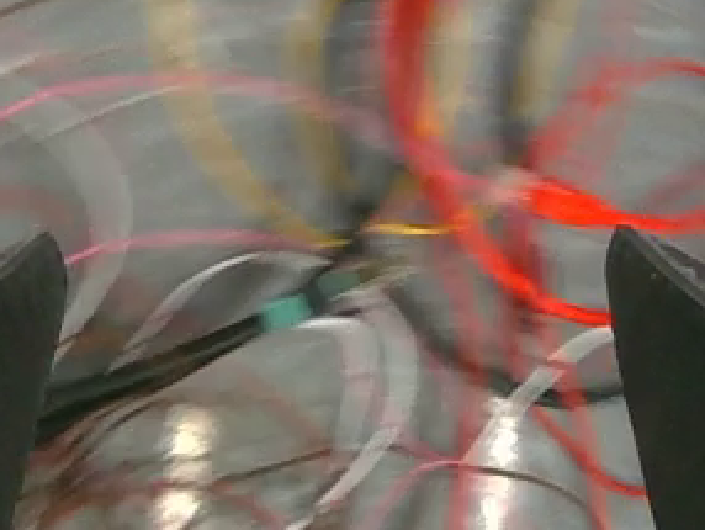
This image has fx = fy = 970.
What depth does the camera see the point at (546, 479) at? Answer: 36.1 centimeters
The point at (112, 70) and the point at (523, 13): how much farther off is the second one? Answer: 6.4 centimeters
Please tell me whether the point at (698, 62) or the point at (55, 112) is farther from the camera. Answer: The point at (698, 62)
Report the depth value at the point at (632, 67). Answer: 38.9 centimeters
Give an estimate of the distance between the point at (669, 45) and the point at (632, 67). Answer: 2.4 centimeters
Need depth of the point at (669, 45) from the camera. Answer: 39.8 centimeters
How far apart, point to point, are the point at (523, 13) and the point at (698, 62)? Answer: 8.9 centimeters
